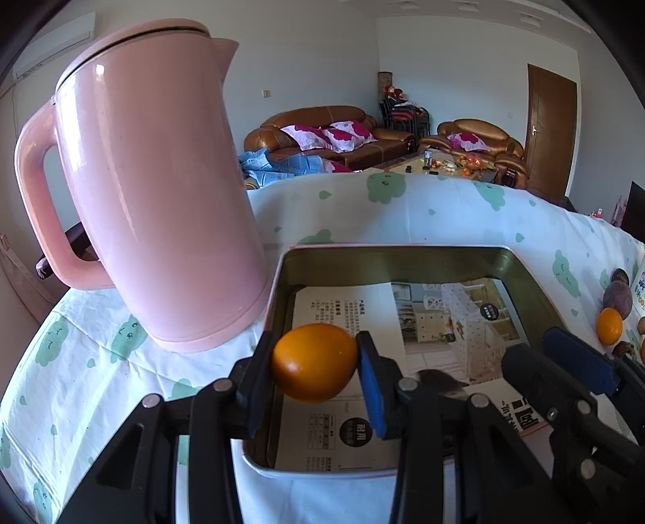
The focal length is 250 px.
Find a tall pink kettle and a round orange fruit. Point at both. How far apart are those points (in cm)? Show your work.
Tall pink kettle: pixel (135, 119), depth ≈ 8.2 cm
Round orange fruit: pixel (314, 359), depth ≈ 9.2 cm
Gap across the image ≈ 14.5 cm
Depth gap = 9.2 - 8.2 = 1.0 cm
Total distance = √(gap across the image² + depth gap²) = √(14.5² + 1.0²) = 14.5 cm
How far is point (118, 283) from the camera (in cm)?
13.9
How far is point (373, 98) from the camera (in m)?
3.294
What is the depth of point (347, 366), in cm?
9.5
